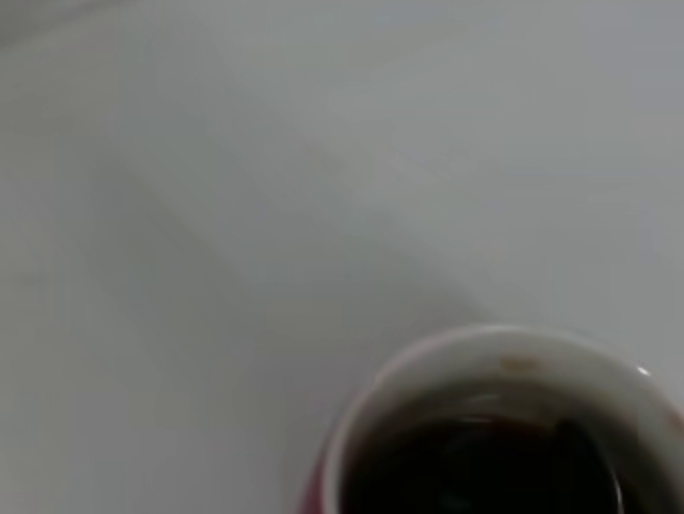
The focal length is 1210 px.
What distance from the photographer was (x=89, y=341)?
1.118 feet

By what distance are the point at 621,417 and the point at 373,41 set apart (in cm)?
19.8

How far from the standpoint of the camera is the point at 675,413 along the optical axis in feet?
0.794

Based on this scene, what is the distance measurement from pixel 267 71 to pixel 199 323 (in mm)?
99

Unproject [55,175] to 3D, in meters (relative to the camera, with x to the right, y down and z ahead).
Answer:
(-0.087, -0.025, 0.373)

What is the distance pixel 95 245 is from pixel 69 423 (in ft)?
0.189

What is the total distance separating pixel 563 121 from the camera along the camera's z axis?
0.395 metres

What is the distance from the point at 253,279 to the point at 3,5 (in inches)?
5.48

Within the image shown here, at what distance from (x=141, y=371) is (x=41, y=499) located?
43mm

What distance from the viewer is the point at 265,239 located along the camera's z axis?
0.363 meters

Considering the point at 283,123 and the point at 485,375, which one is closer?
the point at 485,375

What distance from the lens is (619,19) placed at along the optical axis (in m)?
0.423

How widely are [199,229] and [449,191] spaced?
0.078 metres

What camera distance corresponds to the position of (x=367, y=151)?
15.11 inches

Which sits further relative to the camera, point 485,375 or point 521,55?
point 521,55

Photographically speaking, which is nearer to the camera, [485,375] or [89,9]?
[485,375]

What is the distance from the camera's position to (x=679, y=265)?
364 mm

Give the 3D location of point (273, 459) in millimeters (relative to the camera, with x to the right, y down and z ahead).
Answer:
(-18, 53, 322)

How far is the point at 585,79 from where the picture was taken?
15.97 inches

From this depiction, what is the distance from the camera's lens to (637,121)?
39.6 cm

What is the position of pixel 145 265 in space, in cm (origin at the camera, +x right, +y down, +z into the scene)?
(-5.7, 0.2, 35.5)
